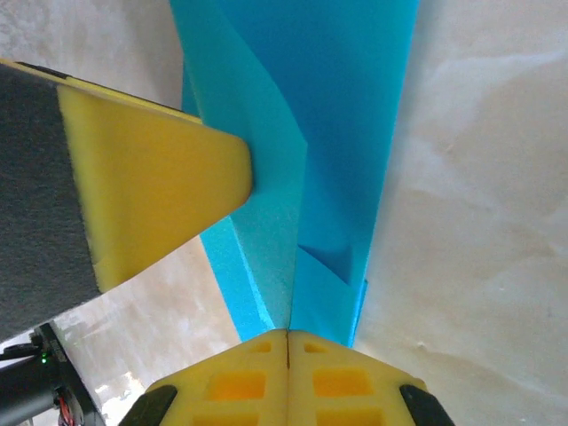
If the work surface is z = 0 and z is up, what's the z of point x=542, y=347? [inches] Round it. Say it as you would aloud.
Zero inches.
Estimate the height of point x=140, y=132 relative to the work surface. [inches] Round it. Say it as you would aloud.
Two inches.
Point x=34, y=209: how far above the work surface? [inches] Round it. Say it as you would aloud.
Three inches.
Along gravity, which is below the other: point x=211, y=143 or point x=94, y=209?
Point x=211, y=143.
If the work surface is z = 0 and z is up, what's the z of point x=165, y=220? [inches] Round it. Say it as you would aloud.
Two inches.
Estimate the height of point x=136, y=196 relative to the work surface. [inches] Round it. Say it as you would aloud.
Two inches.
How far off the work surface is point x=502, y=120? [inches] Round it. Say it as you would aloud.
Zero inches.
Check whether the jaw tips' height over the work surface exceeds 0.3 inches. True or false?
True.
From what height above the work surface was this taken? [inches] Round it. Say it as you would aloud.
Three inches.
